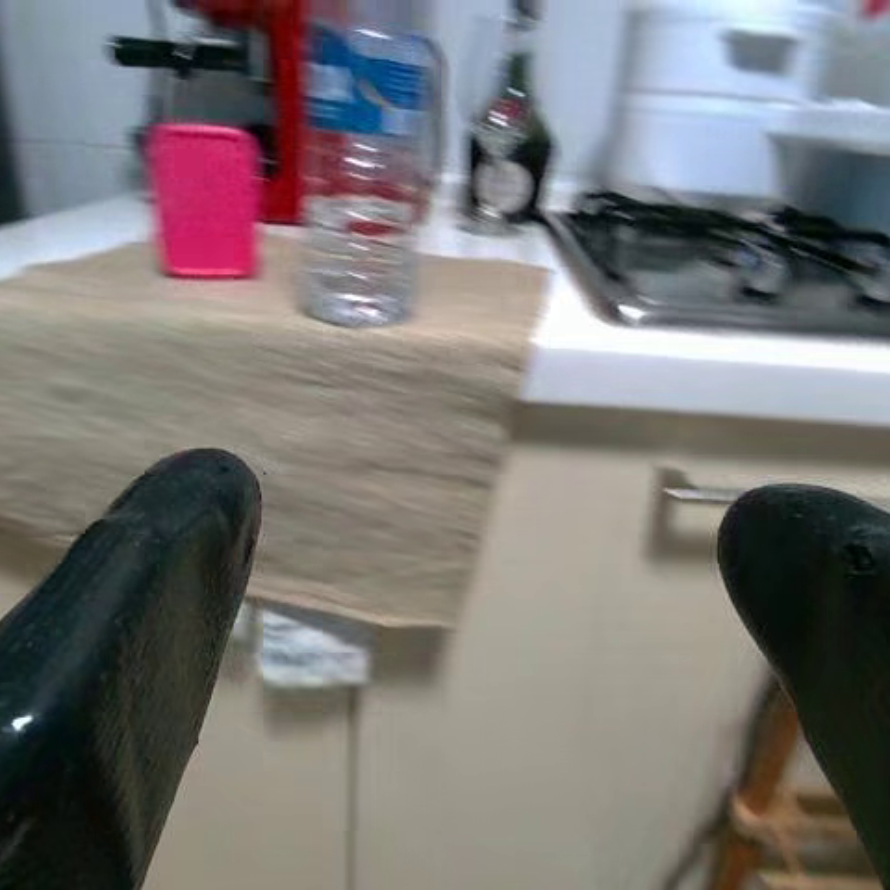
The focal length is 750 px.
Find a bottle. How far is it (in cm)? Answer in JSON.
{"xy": [369, 56], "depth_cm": 34.2}
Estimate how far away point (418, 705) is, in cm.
52.8
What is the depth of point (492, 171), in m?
0.770
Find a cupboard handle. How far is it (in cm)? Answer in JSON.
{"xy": [686, 492], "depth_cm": 44.1}
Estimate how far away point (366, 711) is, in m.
0.532
